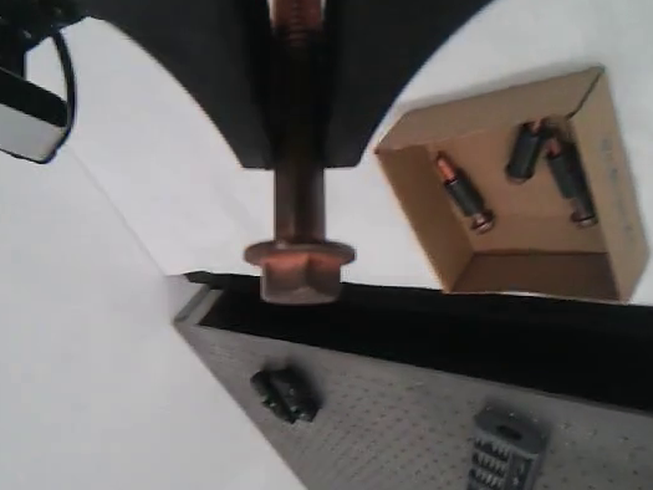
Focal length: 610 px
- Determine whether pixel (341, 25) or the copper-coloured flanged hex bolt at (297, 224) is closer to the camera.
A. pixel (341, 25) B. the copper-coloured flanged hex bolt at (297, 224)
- A
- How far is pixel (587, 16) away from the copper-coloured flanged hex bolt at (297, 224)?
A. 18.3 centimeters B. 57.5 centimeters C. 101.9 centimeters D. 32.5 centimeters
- D
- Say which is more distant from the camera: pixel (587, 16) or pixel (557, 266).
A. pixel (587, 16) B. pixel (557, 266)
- B
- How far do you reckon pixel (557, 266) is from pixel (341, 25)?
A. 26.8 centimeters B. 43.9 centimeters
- B
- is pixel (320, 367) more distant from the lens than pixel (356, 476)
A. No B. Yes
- A
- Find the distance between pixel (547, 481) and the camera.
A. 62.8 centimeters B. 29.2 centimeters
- A
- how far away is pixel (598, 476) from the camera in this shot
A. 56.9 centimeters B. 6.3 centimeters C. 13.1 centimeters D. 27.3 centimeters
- A
